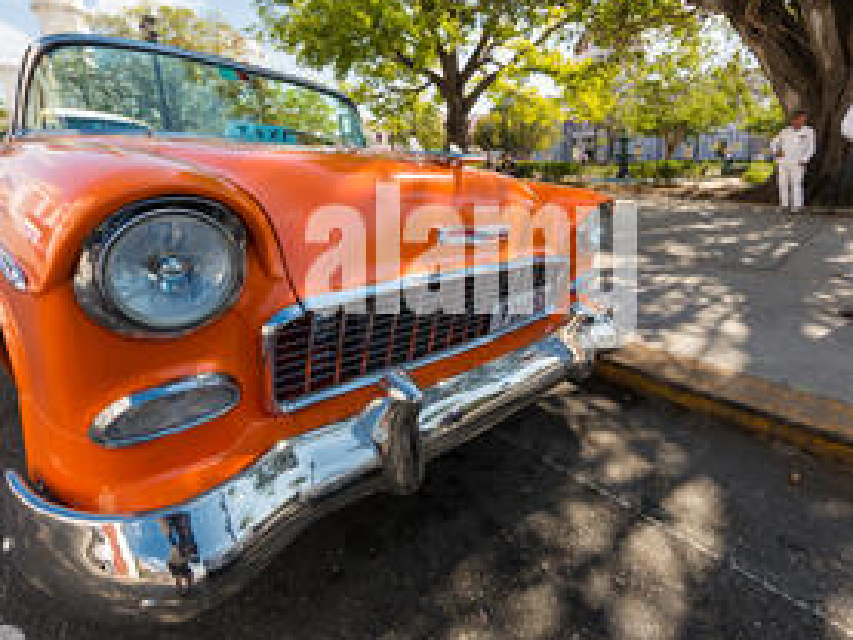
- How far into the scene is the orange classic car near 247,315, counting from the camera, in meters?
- 1.695 m
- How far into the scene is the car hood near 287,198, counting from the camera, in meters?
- 1.814 m
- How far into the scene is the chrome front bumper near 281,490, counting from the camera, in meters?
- 1.640 m
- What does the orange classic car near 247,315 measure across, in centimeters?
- 178.6 cm
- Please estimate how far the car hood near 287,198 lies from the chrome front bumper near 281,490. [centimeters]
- 85.8 cm
